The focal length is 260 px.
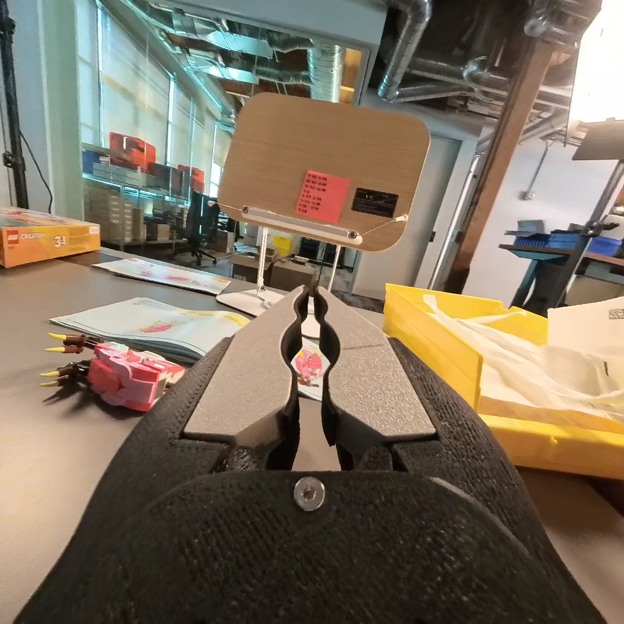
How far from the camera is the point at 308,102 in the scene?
1.495ft

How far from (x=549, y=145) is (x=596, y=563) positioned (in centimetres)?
579.6

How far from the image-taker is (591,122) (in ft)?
1.912

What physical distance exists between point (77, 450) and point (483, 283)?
5198 millimetres

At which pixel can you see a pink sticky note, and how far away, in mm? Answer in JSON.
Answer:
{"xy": [322, 196], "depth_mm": 448}

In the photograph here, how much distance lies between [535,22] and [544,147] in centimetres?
280.3

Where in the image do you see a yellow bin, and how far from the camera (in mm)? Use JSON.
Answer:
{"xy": [439, 344], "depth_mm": 261}

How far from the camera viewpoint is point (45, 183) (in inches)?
102.15

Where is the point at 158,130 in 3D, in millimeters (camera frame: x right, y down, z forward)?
(-2661, -3153, 4547)

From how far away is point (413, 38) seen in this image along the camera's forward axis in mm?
2275

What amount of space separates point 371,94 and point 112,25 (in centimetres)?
341.0

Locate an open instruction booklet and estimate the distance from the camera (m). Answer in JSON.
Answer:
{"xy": [145, 326], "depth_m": 0.322}

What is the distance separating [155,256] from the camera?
373.9cm

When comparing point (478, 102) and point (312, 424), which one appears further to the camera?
point (478, 102)

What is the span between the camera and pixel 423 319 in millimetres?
299

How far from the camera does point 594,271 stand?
165.2 cm

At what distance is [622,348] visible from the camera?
0.256 m

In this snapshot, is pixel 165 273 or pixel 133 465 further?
pixel 165 273

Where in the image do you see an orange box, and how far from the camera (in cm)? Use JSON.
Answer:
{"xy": [44, 236], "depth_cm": 45.5}

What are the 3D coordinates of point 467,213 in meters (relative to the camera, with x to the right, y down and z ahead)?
(1.565, -0.992, 2.641)

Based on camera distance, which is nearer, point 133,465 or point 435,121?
point 133,465

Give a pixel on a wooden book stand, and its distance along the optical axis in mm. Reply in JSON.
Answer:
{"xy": [320, 158], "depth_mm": 450}
